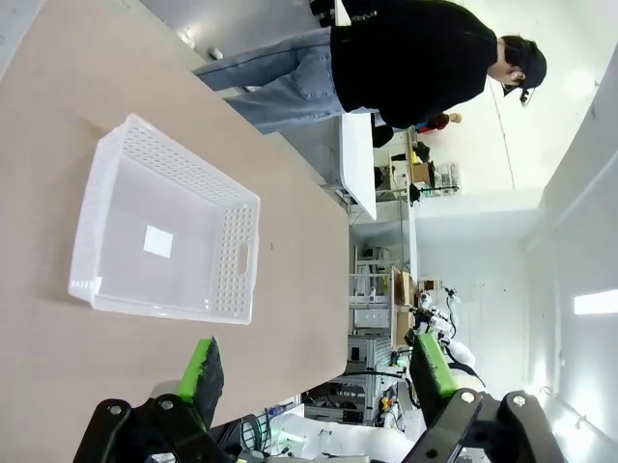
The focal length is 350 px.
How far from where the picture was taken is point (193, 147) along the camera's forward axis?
53.2 cm

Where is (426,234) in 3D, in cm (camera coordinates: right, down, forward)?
(149.2, -1.9, 426.2)

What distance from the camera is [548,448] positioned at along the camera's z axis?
0.060m

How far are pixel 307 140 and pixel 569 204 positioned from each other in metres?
2.377

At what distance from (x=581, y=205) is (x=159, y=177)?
2956mm

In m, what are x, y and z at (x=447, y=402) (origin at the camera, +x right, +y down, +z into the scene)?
(0.039, 0.047, 0.086)

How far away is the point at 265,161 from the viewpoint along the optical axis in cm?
73.8

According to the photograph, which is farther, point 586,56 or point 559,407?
point 586,56

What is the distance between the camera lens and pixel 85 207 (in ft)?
1.108

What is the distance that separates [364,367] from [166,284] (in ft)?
7.509

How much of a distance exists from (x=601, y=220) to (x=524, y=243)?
79.92 inches

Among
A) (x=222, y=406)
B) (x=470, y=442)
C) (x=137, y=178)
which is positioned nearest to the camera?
(x=470, y=442)

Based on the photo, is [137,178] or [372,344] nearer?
[137,178]

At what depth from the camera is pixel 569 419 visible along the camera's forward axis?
78.73 inches

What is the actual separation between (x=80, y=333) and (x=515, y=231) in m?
4.396

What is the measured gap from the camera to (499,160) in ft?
11.860

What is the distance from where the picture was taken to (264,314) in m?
0.693

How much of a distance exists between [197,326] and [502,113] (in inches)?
165.88

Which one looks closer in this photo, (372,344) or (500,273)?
(372,344)

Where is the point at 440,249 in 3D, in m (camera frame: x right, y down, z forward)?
(1.685, 0.165, 4.239)

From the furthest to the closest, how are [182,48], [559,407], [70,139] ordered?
[559,407]
[182,48]
[70,139]

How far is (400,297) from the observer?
2.435 m

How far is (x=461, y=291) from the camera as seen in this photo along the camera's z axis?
13.280 ft
